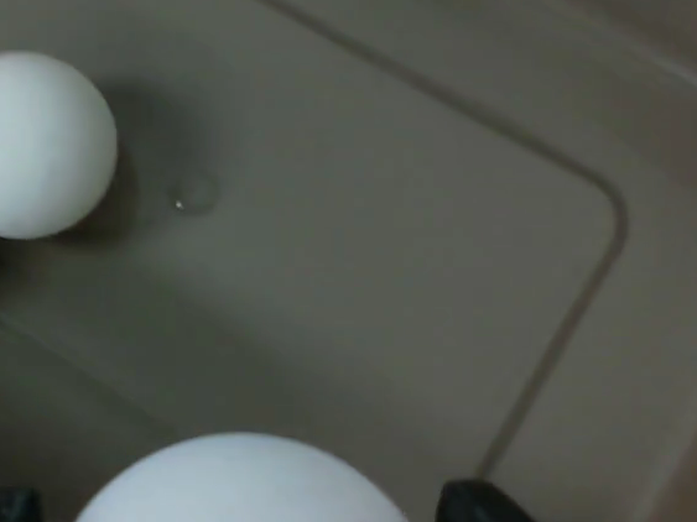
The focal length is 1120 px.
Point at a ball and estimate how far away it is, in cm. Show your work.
Pixel: (19, 119)
Endpoints: (21, 52), (21, 239)
Apparent size = 239 - 52 = 187 px
True size ≈ 3.9 cm
Depth = focal length * true size / apparent size = 1120 * 3.9 / 187 = 23.4 cm
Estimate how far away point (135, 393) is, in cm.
25.0
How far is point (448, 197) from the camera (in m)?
0.26
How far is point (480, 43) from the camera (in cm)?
26.4
